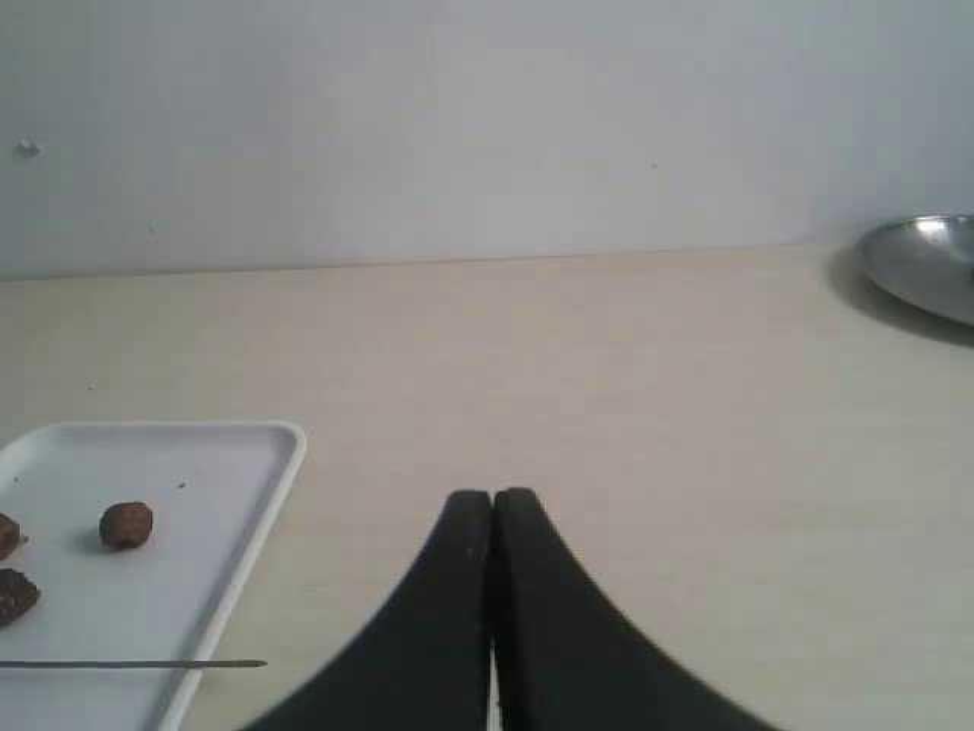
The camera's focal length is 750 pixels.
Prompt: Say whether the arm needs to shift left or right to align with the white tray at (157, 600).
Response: Left

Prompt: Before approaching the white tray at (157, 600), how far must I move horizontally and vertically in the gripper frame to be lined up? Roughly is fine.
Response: 16 centimeters left, 17 centimeters down

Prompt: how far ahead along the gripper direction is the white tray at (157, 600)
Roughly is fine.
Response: Approximately 20 centimeters

